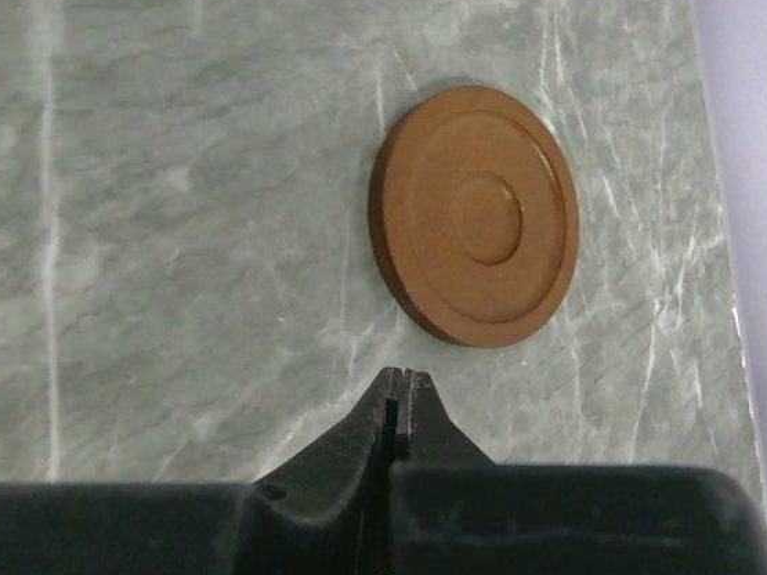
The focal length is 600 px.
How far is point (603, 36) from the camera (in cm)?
31.7
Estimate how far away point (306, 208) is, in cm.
21.6
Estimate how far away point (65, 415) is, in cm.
17.1
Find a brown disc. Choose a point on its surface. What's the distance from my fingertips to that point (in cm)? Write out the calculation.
Where the fingertips would meet: pixel (405, 385), depth ≈ 14.9 cm
Brown disc: pixel (471, 195), depth ≈ 25.4 cm
Forward = object depth - fingertip depth = 25.4 - 14.9 = 10.5 cm
Right of the fingertips ≈ 2.4 cm
Down from the fingertips ≈ -6.7 cm
Distance = √(forward² + right² + down²) = √(10.5² + 2.4² + (-6.7)²) = 12.7 cm
